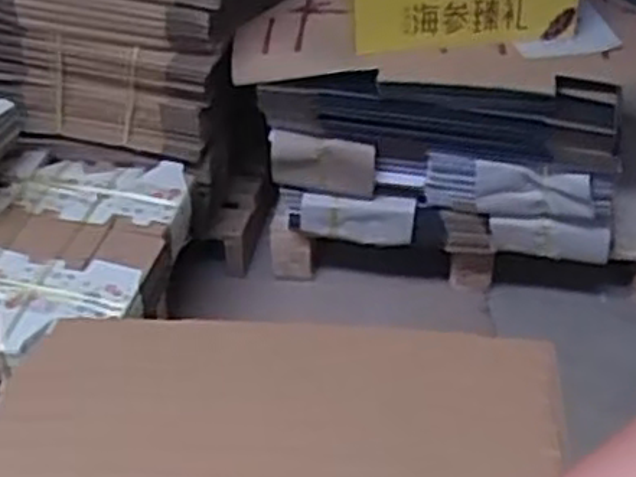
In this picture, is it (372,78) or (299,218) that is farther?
(299,218)

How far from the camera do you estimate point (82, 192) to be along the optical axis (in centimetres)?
171.6

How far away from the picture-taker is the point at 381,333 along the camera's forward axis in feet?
2.598

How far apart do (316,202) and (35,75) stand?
0.588 m

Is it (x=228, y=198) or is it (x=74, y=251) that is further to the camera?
(x=228, y=198)

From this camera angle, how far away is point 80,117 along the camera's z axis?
179.2 centimetres

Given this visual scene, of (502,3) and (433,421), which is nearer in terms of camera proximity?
(433,421)

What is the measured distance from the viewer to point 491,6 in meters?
1.625

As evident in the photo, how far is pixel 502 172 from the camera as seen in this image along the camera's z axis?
169.2cm

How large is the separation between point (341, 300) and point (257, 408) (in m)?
1.281

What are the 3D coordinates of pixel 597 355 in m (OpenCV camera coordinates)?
(0.551, 0.228, 1.871)

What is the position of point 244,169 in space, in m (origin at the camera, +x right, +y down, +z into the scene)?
(-0.161, -0.153, 2.063)

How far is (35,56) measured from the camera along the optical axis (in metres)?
1.743

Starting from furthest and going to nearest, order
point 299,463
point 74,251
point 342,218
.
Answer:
point 342,218 > point 74,251 > point 299,463

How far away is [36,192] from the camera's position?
1.717 meters

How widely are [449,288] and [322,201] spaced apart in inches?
13.97

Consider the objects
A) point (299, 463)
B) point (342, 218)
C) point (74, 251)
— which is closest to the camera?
point (299, 463)

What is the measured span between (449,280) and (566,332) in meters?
0.259

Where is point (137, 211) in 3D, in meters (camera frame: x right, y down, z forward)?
(-0.318, -0.050, 1.667)

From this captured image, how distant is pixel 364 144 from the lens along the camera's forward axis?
5.646 ft

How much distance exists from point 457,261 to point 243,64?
618 millimetres

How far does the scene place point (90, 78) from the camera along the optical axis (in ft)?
5.727

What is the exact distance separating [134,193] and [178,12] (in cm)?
33.9
